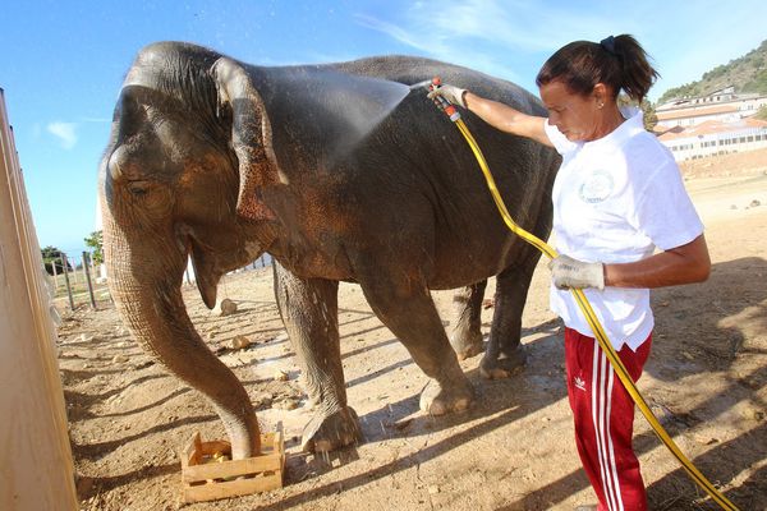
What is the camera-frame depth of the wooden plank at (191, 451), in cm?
320.6
